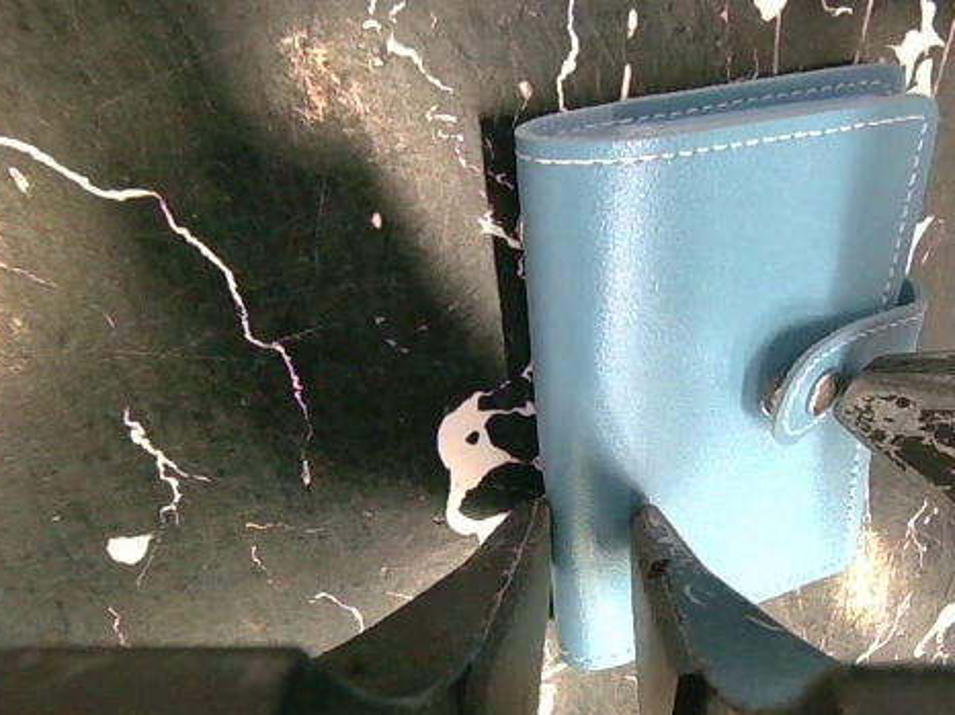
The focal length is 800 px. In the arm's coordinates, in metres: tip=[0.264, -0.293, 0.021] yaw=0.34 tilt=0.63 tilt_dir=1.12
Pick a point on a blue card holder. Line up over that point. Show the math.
Blue card holder: at (720, 234)
Spot straight below the gripper: (586, 520)
Gap right in the image ≈ 0.018 m
Gap up in the image ≈ 0.053 m
Image right, in the arm's axes = (cos(yaw), sin(yaw)) = (cos(0.34), sin(0.34)) = (0.943, 0.333)
Image up, in the arm's axes = (-sin(yaw), cos(yaw)) = (-0.333, 0.943)
Move = gap right × image right + gap up × image up = 0.018 × (0.943, 0.333) + 0.053 × (-0.333, 0.943) = (-0.001, 0.056) m
New position = tip + move = (0.264, -0.293) + (-0.001, 0.056) = (0.263, -0.237) m
Length of the move = √((-0.001)² + 0.056²) = 0.056 m
Lined up already (within 0.02 m)? 0.056 ≥ 0.02, so no
